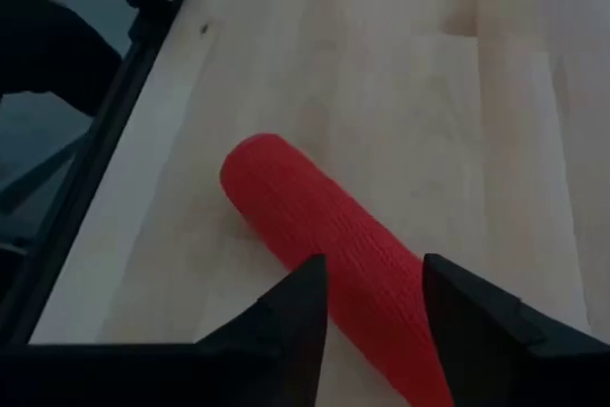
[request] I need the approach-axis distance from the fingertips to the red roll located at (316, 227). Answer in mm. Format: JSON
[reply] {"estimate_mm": 35}
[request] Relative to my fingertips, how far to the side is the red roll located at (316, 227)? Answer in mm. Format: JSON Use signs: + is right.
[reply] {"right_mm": -20}
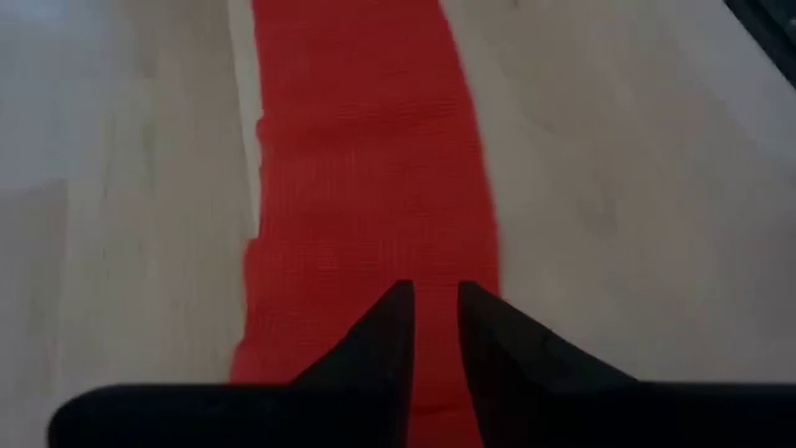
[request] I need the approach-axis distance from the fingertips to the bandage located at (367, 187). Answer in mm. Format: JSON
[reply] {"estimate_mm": 62}
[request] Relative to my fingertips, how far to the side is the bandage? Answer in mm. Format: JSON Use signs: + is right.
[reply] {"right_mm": -24}
